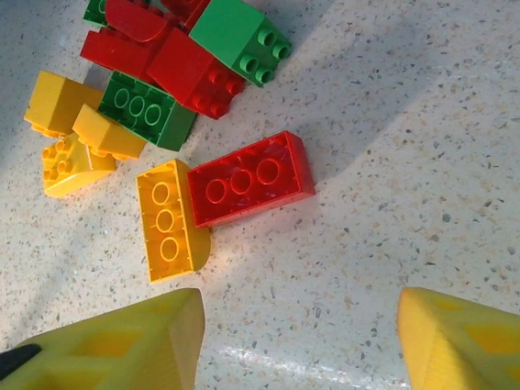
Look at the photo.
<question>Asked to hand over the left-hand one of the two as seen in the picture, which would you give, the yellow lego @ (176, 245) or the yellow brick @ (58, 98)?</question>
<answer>the yellow brick</answer>
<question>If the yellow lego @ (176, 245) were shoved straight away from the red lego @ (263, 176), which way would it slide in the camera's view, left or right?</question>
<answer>left</answer>
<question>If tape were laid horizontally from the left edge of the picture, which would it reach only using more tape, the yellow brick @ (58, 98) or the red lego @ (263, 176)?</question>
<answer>the red lego</answer>
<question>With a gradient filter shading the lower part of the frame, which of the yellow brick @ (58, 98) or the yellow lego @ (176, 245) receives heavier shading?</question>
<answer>the yellow lego</answer>
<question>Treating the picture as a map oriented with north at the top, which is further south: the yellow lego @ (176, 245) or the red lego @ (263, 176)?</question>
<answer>the yellow lego</answer>
